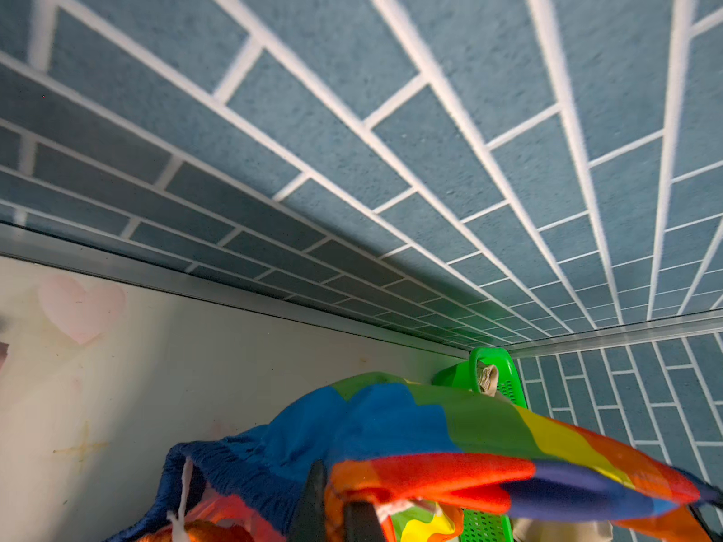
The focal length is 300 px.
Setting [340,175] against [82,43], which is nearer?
[82,43]

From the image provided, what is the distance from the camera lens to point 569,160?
208 millimetres

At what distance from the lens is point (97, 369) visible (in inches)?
8.15

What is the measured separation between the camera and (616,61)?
0.153m

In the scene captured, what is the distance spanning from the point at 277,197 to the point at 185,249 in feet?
0.369

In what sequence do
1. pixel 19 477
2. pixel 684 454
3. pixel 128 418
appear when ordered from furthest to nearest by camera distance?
pixel 684 454, pixel 128 418, pixel 19 477

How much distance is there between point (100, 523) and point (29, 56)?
25.7 cm

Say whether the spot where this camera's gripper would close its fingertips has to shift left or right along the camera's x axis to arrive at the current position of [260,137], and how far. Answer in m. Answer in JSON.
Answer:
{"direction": "left", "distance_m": 0.046}

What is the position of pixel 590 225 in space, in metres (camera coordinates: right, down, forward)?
(0.194, -0.035, 0.284)

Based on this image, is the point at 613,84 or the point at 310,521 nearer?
the point at 310,521

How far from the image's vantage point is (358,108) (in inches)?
6.11

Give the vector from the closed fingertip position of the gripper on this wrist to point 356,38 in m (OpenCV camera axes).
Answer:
(0.007, -0.144, 0.038)

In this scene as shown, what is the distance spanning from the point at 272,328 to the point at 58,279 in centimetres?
19.6

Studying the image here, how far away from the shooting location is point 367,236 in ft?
0.869

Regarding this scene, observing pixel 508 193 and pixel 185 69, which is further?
pixel 508 193

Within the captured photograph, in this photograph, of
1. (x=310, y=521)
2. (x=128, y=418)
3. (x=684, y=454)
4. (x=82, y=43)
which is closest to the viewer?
(x=310, y=521)

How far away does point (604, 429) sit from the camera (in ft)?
2.239

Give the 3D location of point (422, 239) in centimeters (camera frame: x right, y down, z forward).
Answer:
(5.2, -2.5, 27.8)

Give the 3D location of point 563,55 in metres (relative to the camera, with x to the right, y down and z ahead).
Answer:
(0.087, -0.087, 0.148)

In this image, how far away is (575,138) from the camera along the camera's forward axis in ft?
0.631

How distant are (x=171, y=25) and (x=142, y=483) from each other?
272 millimetres

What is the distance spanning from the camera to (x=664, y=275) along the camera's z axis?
0.423 meters

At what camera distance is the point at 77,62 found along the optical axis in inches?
4.80

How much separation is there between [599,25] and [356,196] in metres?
0.133

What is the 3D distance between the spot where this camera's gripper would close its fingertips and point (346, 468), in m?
0.010

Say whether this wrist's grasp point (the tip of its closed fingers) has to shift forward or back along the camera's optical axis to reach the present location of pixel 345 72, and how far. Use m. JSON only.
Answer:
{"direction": "forward", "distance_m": 0.049}

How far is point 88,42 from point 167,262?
0.622ft
